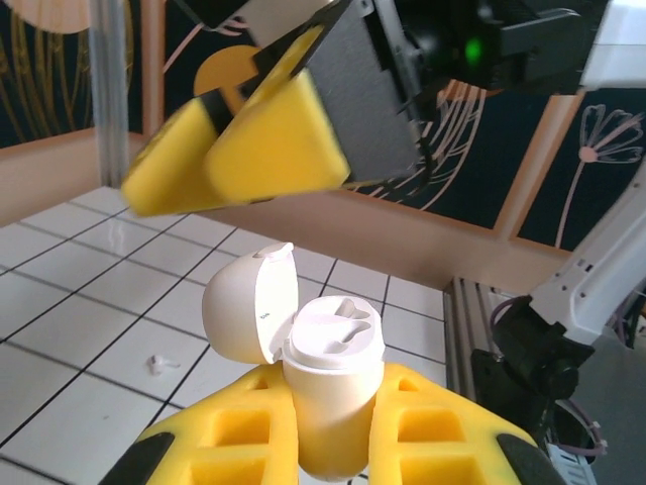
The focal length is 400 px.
Q: Which is farther from the spot the photo was taken from, the open charging case @ 333,345 or pixel 468,349? Tell me briefly.
A: Pixel 468,349 is farther.
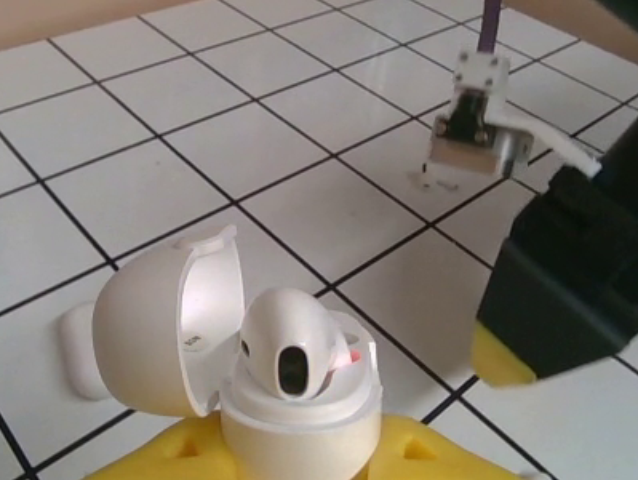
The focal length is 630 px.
Q: Which is farther from the spot the photo was taken from, pixel 366,114 or the larger white rounded box @ 80,356? Tell me briefly.
A: Pixel 366,114 is farther.
